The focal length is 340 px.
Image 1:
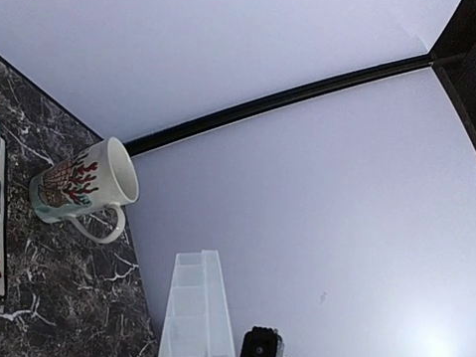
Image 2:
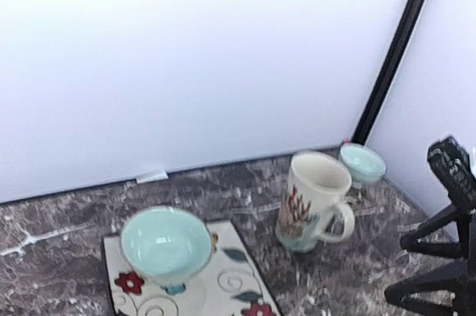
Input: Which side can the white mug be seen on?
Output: right
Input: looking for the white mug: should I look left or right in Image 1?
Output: left
